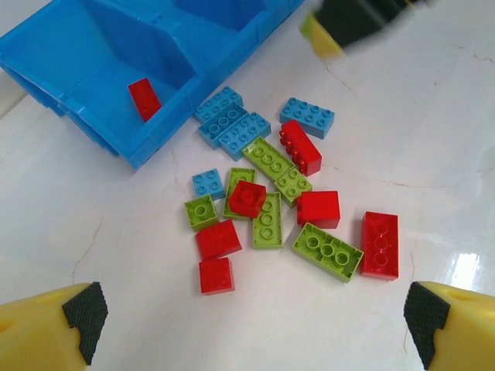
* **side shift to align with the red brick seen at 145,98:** 14.9 centimeters to the left.
